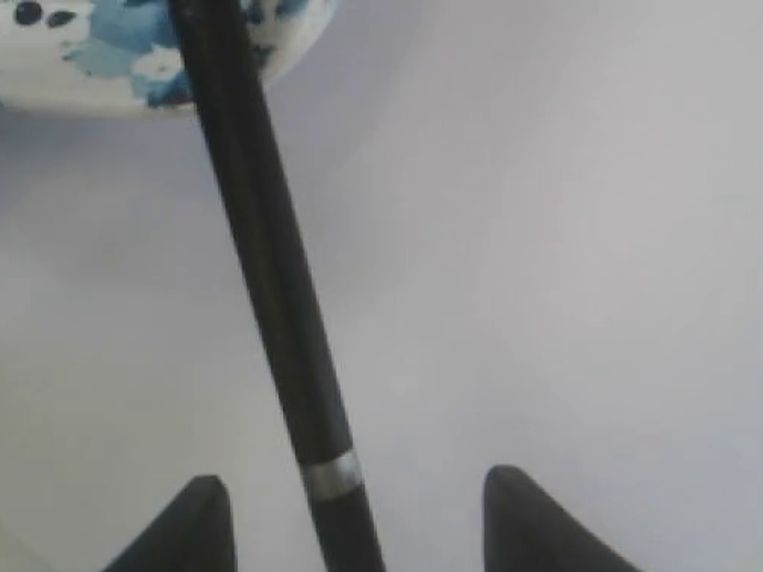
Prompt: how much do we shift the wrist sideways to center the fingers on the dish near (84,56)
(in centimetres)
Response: left: 4.6 centimetres

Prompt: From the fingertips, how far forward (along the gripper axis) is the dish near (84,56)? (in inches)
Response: 1.4 inches

